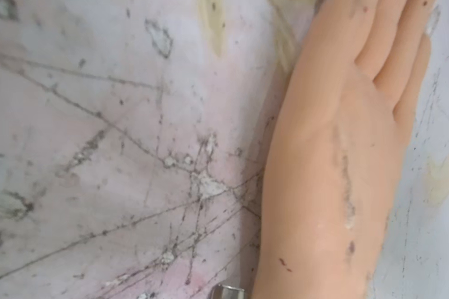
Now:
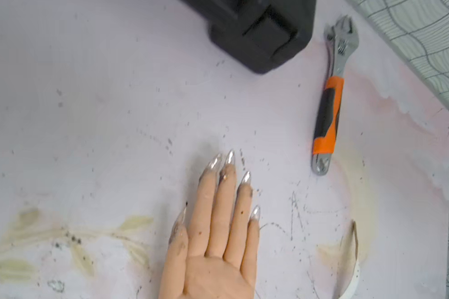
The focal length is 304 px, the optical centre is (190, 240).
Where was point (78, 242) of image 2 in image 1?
out of view
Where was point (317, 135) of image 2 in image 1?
out of view
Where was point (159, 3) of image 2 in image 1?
out of view
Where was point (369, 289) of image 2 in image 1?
[436, 231]
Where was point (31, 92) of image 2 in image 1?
out of view
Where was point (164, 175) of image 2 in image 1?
out of view
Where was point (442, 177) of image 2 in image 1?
out of view
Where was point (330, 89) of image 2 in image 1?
out of view
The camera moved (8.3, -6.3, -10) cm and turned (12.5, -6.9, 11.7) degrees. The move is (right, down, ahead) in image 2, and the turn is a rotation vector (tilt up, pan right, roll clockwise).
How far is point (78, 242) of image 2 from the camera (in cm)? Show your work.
Same point in image 1: out of view, so can't triangulate
Depth by eye ~ 21.2 cm
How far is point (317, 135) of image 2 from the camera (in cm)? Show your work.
Same point in image 1: out of view, so can't triangulate
Depth by eye ~ 35.4 cm
